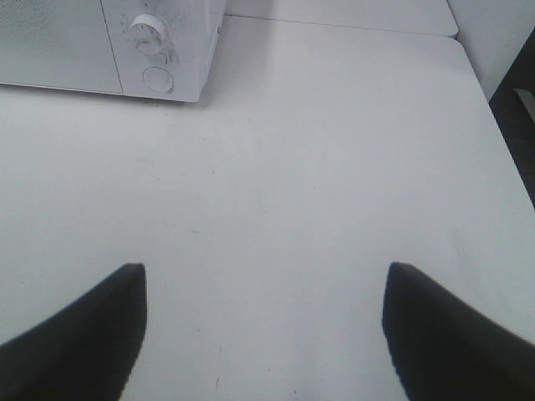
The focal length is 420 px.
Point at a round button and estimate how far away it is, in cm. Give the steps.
Pixel: (159, 79)
Opposite edges: (143, 79), (172, 79)
Apparent span = 172 - 143 = 29 px
Real span: about 3.5 cm
Depth = focal length * real span / apparent span = 420 * 3.5 / 29 = 50.7 cm
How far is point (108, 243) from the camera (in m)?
0.404
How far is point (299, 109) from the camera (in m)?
0.551
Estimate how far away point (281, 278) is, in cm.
39.1
